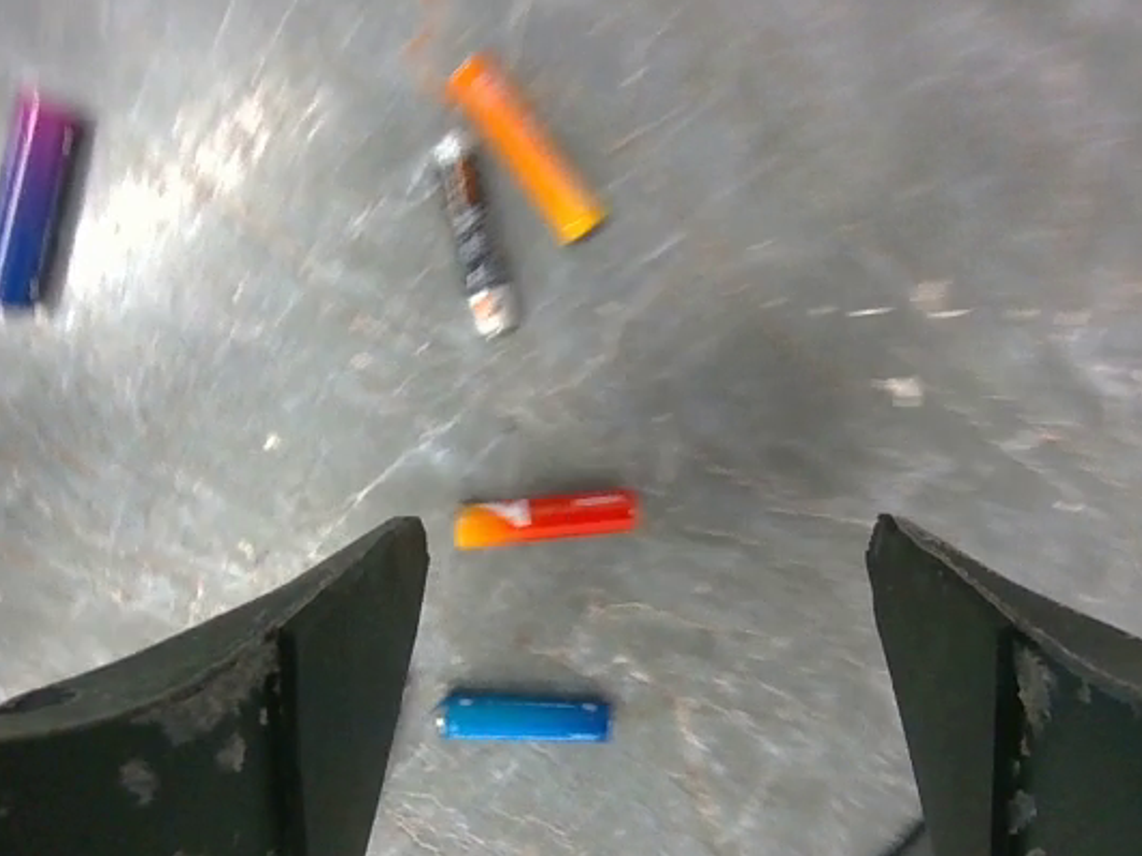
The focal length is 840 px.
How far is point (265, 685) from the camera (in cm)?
8.9
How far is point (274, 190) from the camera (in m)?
0.181
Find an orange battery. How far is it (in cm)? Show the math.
Location: (476, 87)
Edges: (460, 65), (590, 230)
Span in pixels = sqrt((590 - 460)^2 + (230 - 65)^2) = 210 px
Real span ≈ 4.3 cm
Distance = focal length * real span / span in pixels = 840 * 4.3 / 210 = 17.2 cm
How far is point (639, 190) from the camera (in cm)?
19.6
